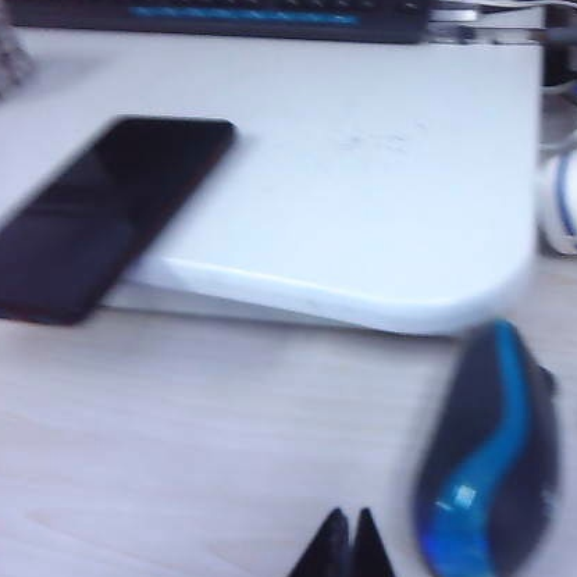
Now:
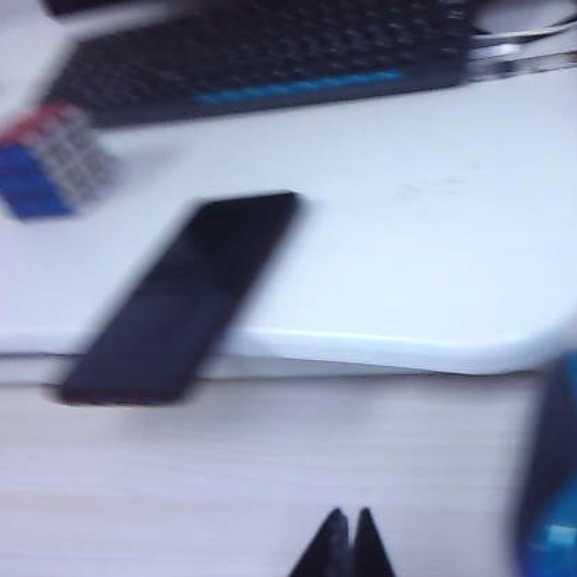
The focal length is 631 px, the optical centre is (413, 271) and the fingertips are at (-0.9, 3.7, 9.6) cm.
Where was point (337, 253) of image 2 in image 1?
[268, 192]
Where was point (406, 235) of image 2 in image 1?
[343, 185]
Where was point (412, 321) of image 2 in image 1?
[339, 272]
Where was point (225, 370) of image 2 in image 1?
[128, 299]
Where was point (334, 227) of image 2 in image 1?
[267, 165]
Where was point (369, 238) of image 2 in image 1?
[304, 182]
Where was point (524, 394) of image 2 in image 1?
[439, 359]
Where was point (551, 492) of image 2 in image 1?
[460, 454]
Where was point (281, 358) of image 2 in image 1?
[194, 292]
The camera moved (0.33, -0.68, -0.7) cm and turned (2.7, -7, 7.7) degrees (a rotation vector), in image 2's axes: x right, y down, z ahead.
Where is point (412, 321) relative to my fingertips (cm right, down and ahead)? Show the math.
In image 1: (339, 272)
Lens distortion: small
Corrected for the turn = (339, 272) rotated by (-2.7, 7, -7.7) degrees = (419, 306)
Shift in y = 306 - 321 = -15 px
Pixels from centre = 306 - 271 = 35 px
Depth = (focal length * move down - pixels from centre * move ahead) / shift = (631 * (-0.68) - 35 * (-0.7)) / (-15) = (-429.08 - (-24.5)) / (-15) = -404.58 / (-15) = 27.0 cm
Right of the camera = (x - centre x) * depth / focal length = (412 - 413) * 27.0 / 631 = 0.0 cm
Down from the camera = (y - centre y) * depth / focal length = (321 - 271) * 27.0 / 631 = 2.1 cm
Offset = (right, down, depth) - fingertips = (0.0, 2.1, 27.0) - (-0.9, 3.7, 9.6) = (0.9, -1.6, 17.4) cm
Between the fingers? no
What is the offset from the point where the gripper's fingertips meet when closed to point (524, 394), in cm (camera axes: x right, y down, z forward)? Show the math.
In image 1: (439, 359)
Lens distortion: small, but there's too little parallax to triangulate reliably
Depth by eye: about 30.0 cm
Right of the camera = (x - centre x) * depth / focal length = (524 - 413) * 30.0 / 631 = 5.3 cm
Down from the camera = (y - centre y) * depth / focal length = (394 - 271) * 30.0 / 631 = 5.8 cm
Offset = (right, down, depth) - fingertips = (5.3, 5.8, 30.0) - (-0.9, 3.7, 9.6) = (6.2, 2.1, 20.4) cm
Between the fingers? no
